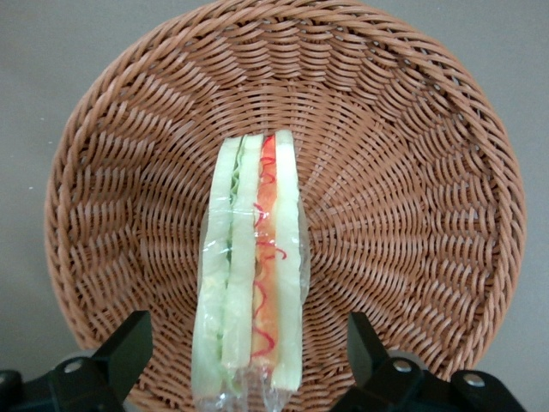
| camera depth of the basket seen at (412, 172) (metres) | 0.235 |
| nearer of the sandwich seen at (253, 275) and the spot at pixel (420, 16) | sandwich seen at (253, 275) |
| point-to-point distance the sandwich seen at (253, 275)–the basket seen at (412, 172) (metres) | 0.143 |
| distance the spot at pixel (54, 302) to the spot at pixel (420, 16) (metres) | 0.353 |
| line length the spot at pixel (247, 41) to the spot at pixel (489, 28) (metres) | 0.174 |
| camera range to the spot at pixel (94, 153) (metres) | 0.204 |
